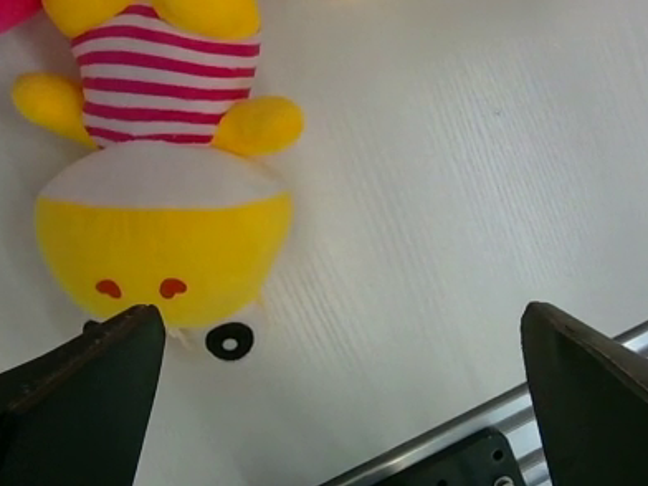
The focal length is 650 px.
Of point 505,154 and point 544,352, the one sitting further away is point 505,154.
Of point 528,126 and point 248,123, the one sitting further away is point 528,126.
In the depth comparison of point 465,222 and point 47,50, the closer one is point 47,50.
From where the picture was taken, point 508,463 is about 41 centimeters away.
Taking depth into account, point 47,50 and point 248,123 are 12 centimeters apart.
